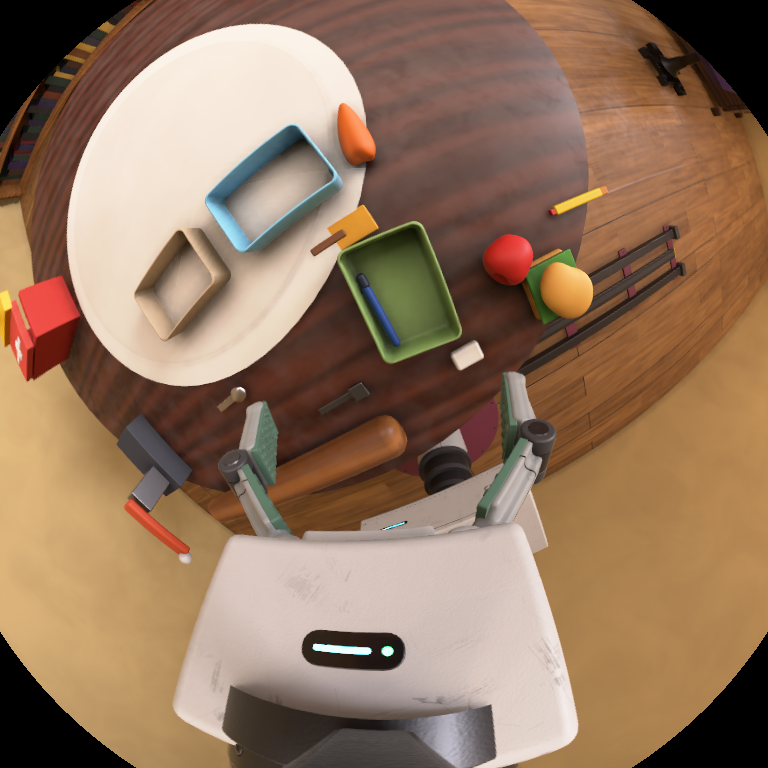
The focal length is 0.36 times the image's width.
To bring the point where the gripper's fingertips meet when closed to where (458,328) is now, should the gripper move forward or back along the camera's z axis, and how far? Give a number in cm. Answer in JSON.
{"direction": "forward", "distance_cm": 12.0}

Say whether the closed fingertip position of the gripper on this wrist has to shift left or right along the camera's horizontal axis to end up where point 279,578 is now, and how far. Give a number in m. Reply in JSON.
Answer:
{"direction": "left", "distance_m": 0.023}

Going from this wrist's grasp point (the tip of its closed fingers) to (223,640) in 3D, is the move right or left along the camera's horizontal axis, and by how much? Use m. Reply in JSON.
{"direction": "left", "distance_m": 0.032}

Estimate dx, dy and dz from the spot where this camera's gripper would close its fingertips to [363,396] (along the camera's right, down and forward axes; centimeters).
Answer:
(-2.6, 0.4, 19.7)

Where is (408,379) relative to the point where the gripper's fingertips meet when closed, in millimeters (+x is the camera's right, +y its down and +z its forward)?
(32, -18, 197)

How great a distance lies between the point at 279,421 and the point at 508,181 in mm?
444

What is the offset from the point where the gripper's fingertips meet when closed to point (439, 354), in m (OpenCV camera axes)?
(0.070, -0.049, 0.180)

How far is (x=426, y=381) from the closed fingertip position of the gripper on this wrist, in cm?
20.6

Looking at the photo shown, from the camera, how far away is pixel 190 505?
160.5cm

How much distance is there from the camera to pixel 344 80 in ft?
0.571

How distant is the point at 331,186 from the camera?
21.7 centimetres

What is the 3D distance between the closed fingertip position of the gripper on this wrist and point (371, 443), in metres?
0.196

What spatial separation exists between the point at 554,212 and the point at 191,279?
465mm

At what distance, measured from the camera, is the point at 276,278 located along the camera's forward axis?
0.948ft

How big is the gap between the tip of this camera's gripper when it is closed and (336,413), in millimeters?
233

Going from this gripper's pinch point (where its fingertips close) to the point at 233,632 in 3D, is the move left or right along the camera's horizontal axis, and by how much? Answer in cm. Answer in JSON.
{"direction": "left", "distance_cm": 3.0}

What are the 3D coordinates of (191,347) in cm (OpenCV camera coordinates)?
(-27.7, -5.2, 32.7)

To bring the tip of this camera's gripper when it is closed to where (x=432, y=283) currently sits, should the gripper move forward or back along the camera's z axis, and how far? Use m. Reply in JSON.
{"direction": "forward", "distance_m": 0.137}

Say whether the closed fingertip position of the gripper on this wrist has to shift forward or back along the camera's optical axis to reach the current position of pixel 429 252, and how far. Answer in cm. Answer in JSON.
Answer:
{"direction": "forward", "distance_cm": 9.2}

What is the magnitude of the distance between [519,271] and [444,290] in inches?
3.22
